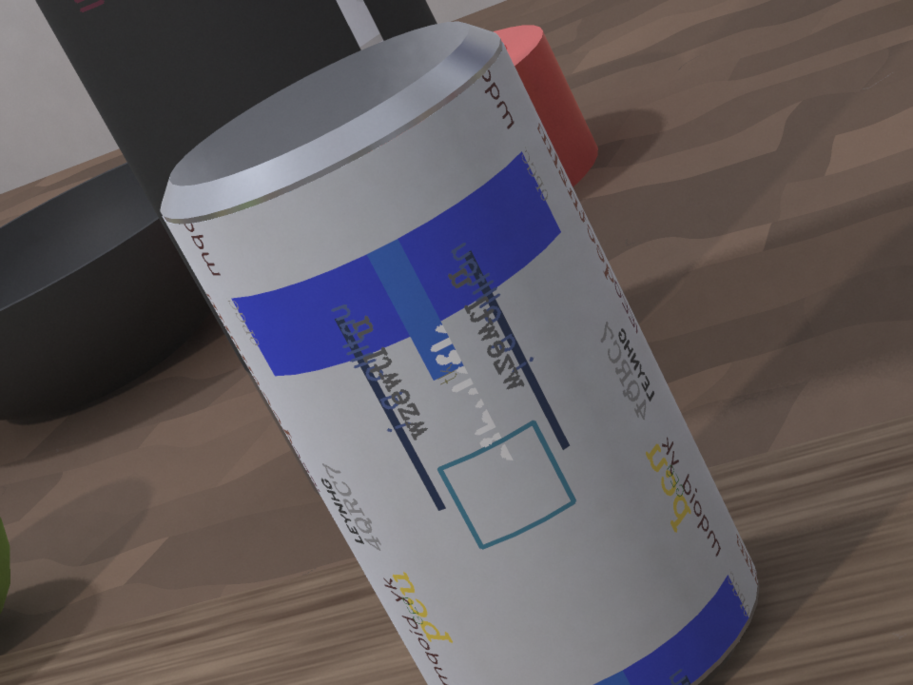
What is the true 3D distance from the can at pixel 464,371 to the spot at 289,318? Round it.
3 centimeters
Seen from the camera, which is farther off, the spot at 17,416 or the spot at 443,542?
the spot at 17,416
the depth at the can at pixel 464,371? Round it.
30 centimeters
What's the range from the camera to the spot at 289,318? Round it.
30 centimeters
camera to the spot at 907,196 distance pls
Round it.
49 centimeters
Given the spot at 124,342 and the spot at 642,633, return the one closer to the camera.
the spot at 642,633
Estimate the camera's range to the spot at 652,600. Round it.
32 centimeters
